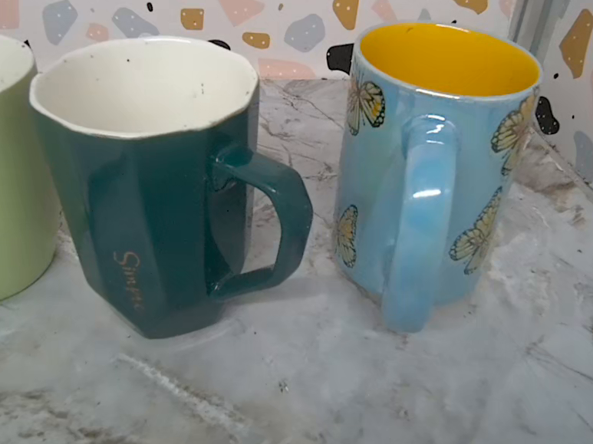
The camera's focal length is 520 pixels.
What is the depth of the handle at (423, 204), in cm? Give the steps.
Real size ~ 8.3 cm
Opposite edges: (406, 332), (435, 115)
Apparent size = sqrt((435 - 406)**2 + (332 - 115)**2) = 219 px
Distance from the camera = focal length * real size / apparent size = 520 * 8.3 / 219 = 19.7 cm
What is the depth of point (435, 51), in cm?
27.0
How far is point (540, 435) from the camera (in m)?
0.218
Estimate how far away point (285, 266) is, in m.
0.192
